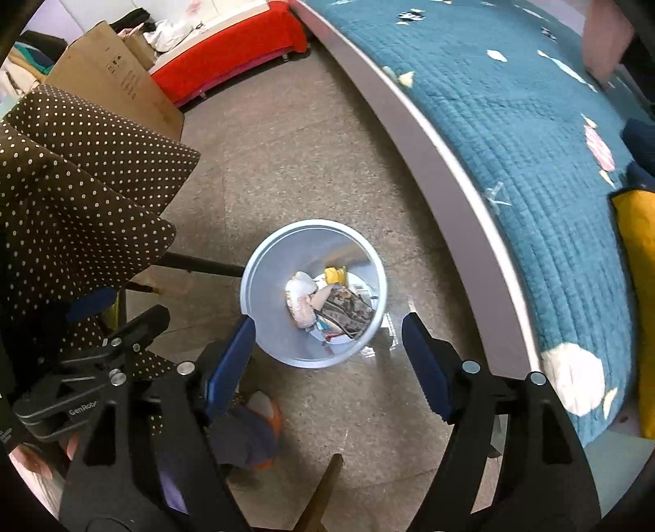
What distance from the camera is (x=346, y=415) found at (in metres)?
0.540

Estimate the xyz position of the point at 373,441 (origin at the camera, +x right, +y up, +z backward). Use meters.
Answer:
(0.111, -0.482, -0.502)

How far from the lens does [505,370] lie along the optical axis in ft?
0.779

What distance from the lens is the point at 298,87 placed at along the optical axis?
955 mm

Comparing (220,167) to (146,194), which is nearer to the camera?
(146,194)

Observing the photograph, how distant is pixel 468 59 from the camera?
28.6cm

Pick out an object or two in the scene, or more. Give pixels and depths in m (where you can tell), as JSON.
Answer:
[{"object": "quilted teal blanket", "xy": [531, 143], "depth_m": 0.214}, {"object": "red bench", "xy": [241, 52], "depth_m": 0.901}, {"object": "trash", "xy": [327, 307], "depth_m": 0.556}, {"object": "cardboard box", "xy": [106, 77]}]

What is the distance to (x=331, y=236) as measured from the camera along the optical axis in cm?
45.2

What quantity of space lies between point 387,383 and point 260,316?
35.3cm

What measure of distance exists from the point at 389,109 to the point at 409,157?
0.093 meters

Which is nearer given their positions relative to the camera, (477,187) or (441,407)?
(441,407)

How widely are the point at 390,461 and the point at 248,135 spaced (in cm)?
120.9

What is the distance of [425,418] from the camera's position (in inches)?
19.58

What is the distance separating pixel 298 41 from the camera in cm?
93.5

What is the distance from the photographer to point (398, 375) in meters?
0.550

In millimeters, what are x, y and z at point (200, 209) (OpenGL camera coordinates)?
(-475, 156, -839)

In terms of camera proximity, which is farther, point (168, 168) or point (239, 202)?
point (239, 202)

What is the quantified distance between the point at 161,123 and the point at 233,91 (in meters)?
0.414
